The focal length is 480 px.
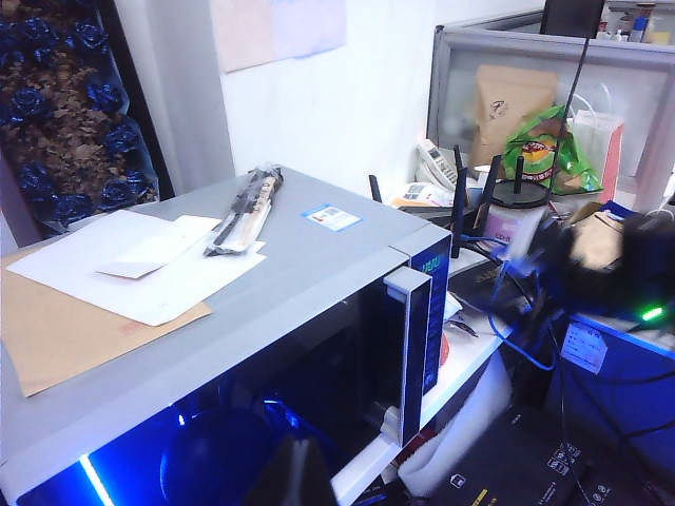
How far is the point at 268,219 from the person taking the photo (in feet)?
1.847

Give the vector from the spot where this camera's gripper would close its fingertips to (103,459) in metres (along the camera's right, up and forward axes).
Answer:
(-0.145, -0.093, 0.211)

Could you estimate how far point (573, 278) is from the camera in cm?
51.8

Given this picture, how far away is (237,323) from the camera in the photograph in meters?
0.404

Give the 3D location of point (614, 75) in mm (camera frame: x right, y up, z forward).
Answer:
(577, 385, 1036)

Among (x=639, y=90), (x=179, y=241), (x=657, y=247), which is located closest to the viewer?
(x=657, y=247)

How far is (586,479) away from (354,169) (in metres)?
0.744

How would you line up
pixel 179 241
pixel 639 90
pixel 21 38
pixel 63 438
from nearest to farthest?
1. pixel 63 438
2. pixel 179 241
3. pixel 21 38
4. pixel 639 90

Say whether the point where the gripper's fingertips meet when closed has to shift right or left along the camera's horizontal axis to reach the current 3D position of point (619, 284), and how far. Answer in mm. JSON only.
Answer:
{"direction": "right", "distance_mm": 282}

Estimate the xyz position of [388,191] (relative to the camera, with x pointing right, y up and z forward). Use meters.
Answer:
(0.106, 0.157, 1.197)

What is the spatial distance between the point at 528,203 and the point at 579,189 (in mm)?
142

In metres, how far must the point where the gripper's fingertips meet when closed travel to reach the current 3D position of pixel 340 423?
0.515

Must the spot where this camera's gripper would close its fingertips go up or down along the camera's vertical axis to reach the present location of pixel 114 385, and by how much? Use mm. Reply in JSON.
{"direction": "down", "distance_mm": 56}

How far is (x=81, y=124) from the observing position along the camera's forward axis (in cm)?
69.1

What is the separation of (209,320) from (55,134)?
45.0 cm

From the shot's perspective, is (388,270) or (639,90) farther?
(639,90)

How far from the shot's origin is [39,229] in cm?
66.1

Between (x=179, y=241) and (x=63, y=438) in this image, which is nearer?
(x=63, y=438)

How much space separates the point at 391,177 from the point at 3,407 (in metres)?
0.981

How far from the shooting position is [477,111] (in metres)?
1.205

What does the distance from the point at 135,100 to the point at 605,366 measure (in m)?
0.892

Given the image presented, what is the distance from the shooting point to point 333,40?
89.2 centimetres

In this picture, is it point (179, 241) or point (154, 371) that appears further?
point (179, 241)

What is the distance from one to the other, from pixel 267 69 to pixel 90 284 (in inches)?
19.86

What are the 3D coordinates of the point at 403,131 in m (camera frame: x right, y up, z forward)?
(0.139, 0.300, 1.167)

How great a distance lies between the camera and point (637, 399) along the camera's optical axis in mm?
822

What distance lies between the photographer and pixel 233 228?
53.4cm
